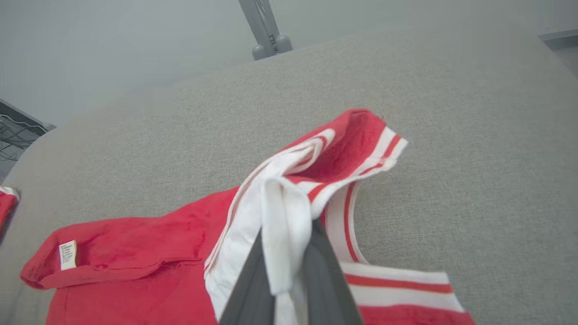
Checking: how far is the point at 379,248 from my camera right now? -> The depth is 18.5 centimeters.
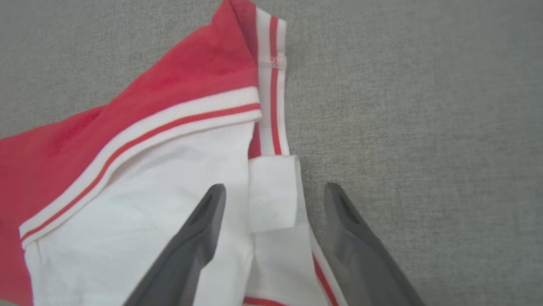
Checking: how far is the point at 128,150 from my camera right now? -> The depth is 11.8 centimeters.
